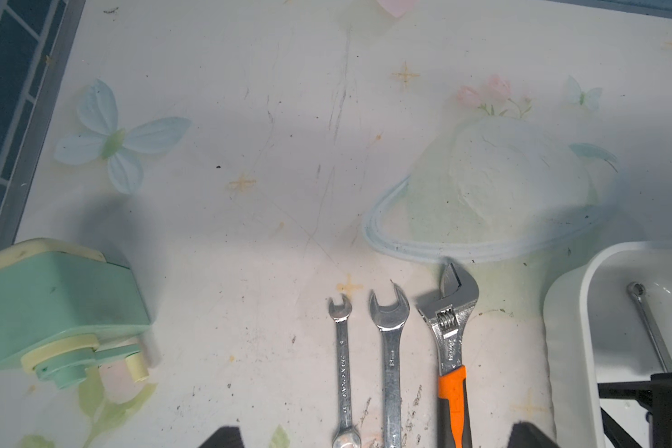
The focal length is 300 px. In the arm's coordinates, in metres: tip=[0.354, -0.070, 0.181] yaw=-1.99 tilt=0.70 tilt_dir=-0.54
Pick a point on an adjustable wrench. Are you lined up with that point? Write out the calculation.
Adjustable wrench: at (453, 388)
Going straight down, the gripper lands at: (355, 365)
Gap right in the image ~ 0.081 m
Gap up in the image ~ -0.017 m
Image right, in the arm's axes = (cos(yaw), sin(yaw)) = (cos(-1.99), sin(-1.99)) = (-0.407, -0.913)
Image up, in the arm's axes = (-sin(yaw), cos(yaw)) = (0.913, -0.407)
Move = gap right * image right + gap up * image up = 0.081 * (-0.407, -0.913) + (-0.017) * (0.913, -0.407) = (-0.048, -0.067) m
New position = tip + move = (0.354, -0.070) + (-0.048, -0.067) = (0.306, -0.137) m
Distance to move = sqrt((-0.048)**2 + (-0.067)**2) = 0.082 m
Lined up (within 0.02 m)? 0.082 >= 0.02, so no
